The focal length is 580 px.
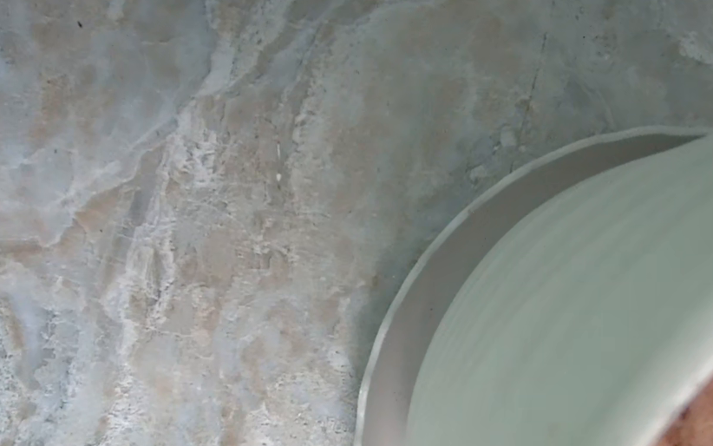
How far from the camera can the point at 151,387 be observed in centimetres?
23.1

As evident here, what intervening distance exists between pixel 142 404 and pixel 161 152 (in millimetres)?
90

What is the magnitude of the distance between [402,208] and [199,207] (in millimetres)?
75

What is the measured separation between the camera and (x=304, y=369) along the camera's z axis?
0.743ft

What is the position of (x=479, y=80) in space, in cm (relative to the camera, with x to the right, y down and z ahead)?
(4.6, -4.7, 22.0)

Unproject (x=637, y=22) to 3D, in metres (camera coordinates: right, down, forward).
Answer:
(0.102, -0.066, 0.215)

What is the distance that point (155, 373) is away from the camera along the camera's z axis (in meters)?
0.231

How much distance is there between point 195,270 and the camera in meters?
0.229

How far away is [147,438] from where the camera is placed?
9.13 inches

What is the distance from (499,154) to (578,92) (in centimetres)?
3.6

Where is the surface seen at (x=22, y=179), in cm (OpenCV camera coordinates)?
(-11.9, -1.2, 23.5)

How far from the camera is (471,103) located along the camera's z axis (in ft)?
0.723

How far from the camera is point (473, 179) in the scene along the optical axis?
22.0cm

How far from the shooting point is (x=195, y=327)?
230mm

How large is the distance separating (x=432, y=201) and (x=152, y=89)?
0.349ft

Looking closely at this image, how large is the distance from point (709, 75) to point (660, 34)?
23 millimetres

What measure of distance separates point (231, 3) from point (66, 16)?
5.7 cm

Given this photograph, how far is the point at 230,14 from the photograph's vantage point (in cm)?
22.8
